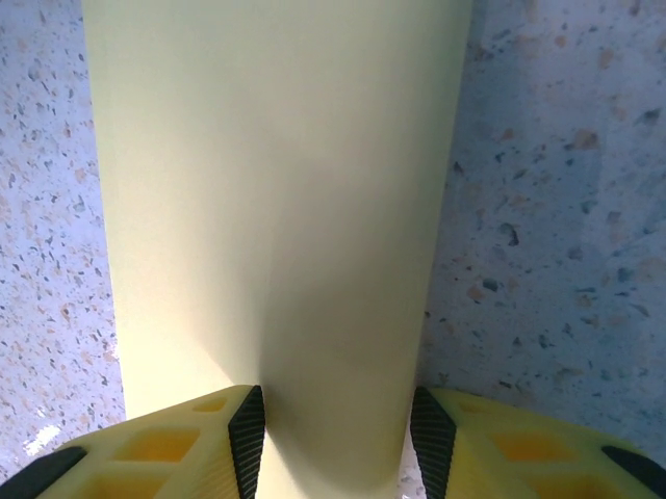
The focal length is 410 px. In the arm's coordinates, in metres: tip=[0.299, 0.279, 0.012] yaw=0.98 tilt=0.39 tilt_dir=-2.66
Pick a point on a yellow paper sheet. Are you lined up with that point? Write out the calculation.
Yellow paper sheet: at (274, 134)
Going straight down, the gripper lands at: (341, 403)
Offset right in the image ≈ -0.012 m
Offset up in the image ≈ 0.059 m
Image right, in the arm's axes = (cos(yaw), sin(yaw)) = (cos(0.98), sin(0.98)) = (0.557, 0.830)
Image up, in the arm's axes = (-sin(yaw), cos(yaw)) = (-0.830, 0.557)
Move = offset right · image right + offset up · image up = -0.012 · (0.557, 0.830) + 0.059 · (-0.830, 0.557) = (-0.056, 0.023) m
Goal = tip + move = (0.299, 0.279) + (-0.056, 0.023) = (0.243, 0.302) m
Length of the move = √((-0.056)² + 0.023²) = 0.061 m
Lined up (within 0.02 m)? 0.061 ≥ 0.02, so no
